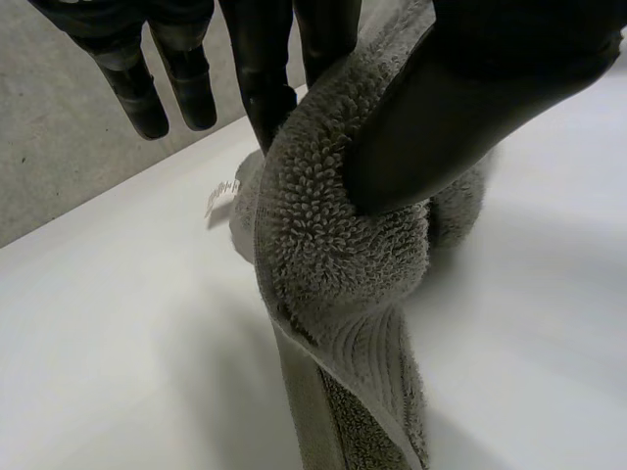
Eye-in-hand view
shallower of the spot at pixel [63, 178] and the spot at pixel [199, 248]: The spot at pixel [199, 248].
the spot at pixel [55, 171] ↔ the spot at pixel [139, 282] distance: 0.38 meters.
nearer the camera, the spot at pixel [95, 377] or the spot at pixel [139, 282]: The spot at pixel [95, 377].
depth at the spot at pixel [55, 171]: 0.62 meters.
